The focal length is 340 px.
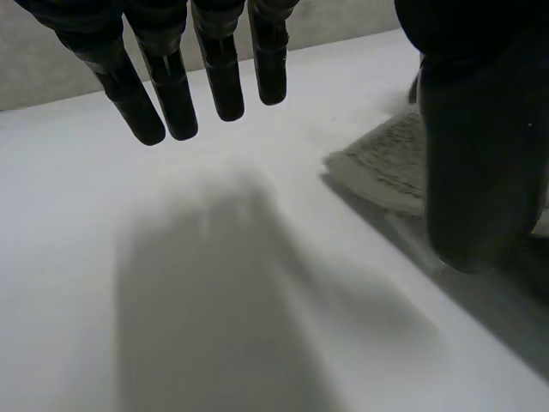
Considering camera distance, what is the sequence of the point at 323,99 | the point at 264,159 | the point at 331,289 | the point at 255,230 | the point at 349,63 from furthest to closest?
1. the point at 349,63
2. the point at 323,99
3. the point at 264,159
4. the point at 255,230
5. the point at 331,289

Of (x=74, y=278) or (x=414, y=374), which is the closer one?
(x=414, y=374)

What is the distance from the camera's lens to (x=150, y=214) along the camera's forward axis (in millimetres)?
321

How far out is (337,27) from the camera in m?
0.71

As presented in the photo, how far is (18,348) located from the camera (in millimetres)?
229

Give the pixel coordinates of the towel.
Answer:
[383,162]

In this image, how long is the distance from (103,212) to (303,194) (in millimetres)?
196

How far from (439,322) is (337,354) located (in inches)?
2.89

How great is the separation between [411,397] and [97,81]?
0.65 m

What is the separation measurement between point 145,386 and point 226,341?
54 millimetres

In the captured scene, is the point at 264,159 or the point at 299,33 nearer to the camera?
the point at 264,159

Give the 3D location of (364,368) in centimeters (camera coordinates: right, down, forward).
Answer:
(5.5, 9.7, 20.4)

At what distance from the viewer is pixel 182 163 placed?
38.1 cm

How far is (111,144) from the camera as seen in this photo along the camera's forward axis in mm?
424

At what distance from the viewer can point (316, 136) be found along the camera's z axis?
1.318ft

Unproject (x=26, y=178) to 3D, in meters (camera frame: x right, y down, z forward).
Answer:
(-0.284, -0.035, 0.380)

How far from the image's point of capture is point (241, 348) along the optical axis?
219 mm

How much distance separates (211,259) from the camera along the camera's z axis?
275 millimetres
